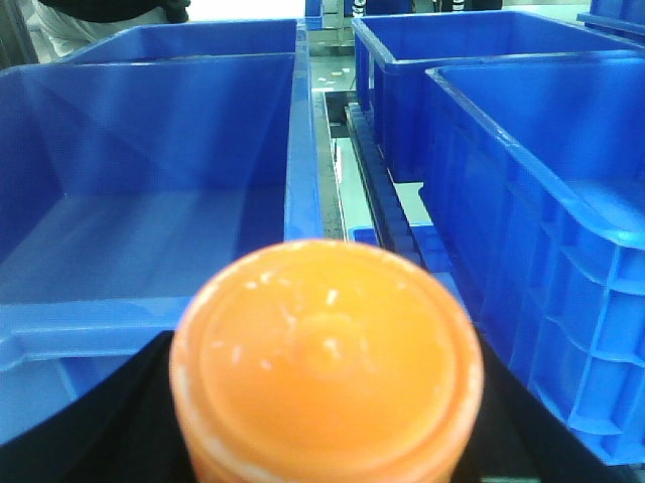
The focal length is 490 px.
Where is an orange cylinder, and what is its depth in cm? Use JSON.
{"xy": [326, 361], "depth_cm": 7.7}
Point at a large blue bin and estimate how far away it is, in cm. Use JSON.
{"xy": [148, 173], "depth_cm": 63.9}
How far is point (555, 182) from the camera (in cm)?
29.3
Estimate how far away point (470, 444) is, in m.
0.075
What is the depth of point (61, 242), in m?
0.556
